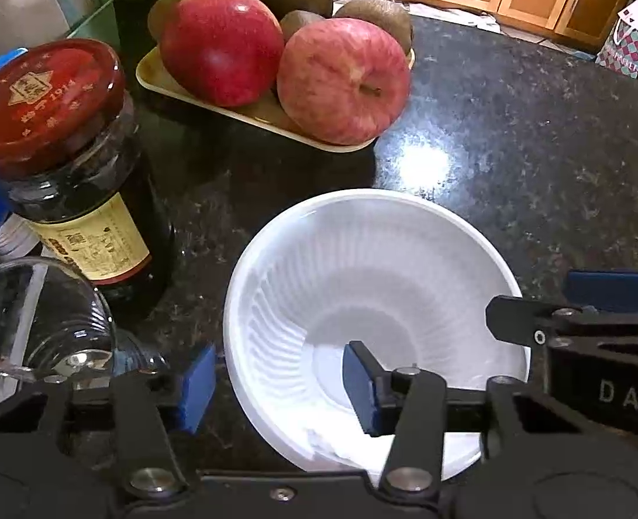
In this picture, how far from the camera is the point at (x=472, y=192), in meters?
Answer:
0.279 meters
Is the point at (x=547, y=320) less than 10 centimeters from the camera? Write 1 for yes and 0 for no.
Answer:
0
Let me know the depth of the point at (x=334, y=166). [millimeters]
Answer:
278 millimeters
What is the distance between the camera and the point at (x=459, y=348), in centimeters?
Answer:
19.9 centimeters
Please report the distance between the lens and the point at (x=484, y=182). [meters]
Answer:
0.285 meters
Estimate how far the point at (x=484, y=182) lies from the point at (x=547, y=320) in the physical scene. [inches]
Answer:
6.7 inches
